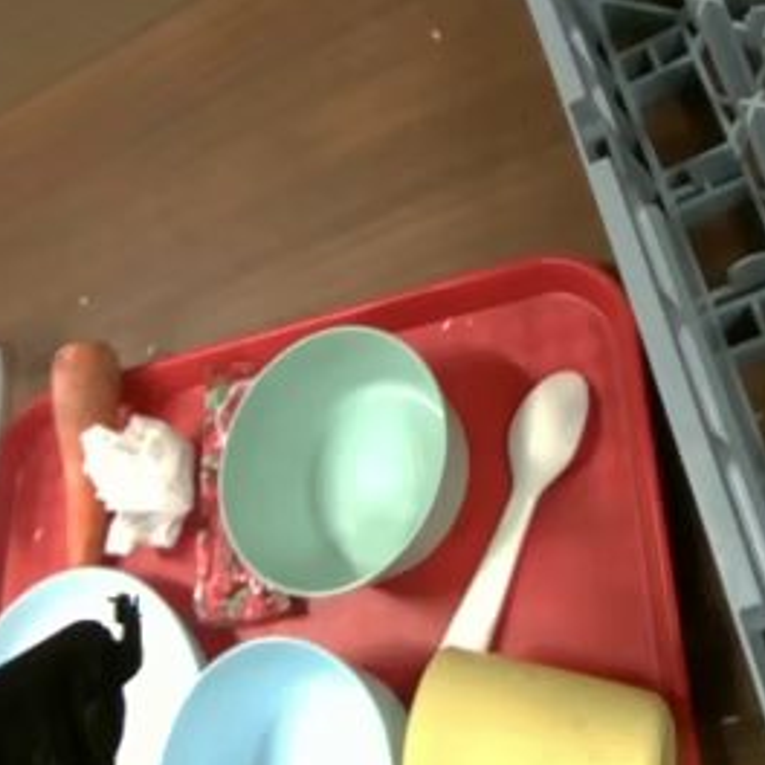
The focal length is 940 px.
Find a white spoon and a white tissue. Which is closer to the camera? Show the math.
White spoon: pixel (549, 418), depth ≈ 40.6 cm
White tissue: pixel (137, 459), depth ≈ 47.5 cm
Compare the depths: 40.6 < 47.5
Closer: white spoon
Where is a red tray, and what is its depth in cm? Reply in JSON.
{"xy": [505, 325], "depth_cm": 44.7}
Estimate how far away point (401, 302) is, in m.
0.462
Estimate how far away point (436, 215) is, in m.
0.493
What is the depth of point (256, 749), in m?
0.410
